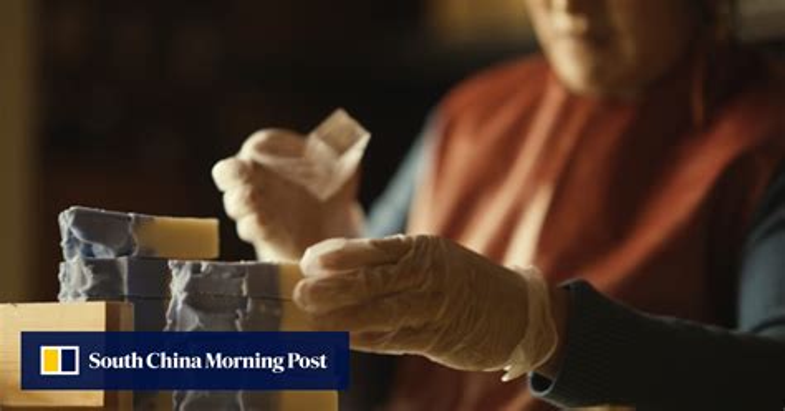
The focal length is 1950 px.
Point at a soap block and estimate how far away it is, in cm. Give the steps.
Location: (136, 236)
Edge pixels: (60, 231), (217, 239)
Apparent size = √((217 - 60)² + (239 - 231)²) = 157 px
True size ≈ 8.5 cm
Depth = focal length × true size / apparent size = 1950 × 8.5 / 157 = 105.6 cm
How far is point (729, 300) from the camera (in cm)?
140.9
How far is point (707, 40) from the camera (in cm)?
147.5
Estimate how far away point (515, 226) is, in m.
1.522
